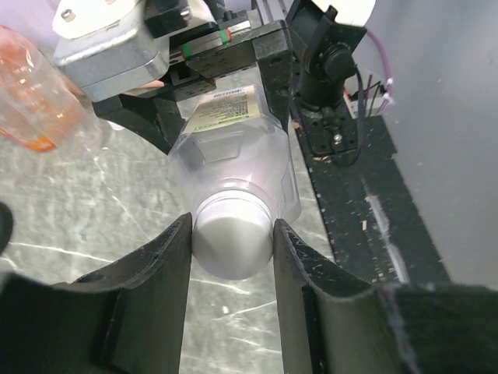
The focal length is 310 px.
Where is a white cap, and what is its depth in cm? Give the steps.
Pixel: (232, 237)
Endpoints: (231, 279), (233, 191)
Size in pixels = sqrt((233 - 231)^2 + (279 - 191)^2) = 88 px
Physical size: about 4.2 cm
Depth = focal length * physical size / size in pixels = 310 * 4.2 / 88 = 14.8 cm
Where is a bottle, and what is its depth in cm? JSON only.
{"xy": [230, 153], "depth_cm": 17.2}
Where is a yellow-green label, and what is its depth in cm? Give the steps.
Pixel: (220, 109)
Endpoints: (191, 115), (257, 102)
Size in pixels = sqrt((257 - 191)^2 + (115 - 102)^2) = 67 px
Physical size: about 4.8 cm
Depth = focal length * physical size / size in pixels = 310 * 4.8 / 67 = 22.2 cm
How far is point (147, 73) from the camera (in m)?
0.130
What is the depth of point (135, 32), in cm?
11.6
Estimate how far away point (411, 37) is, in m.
0.509
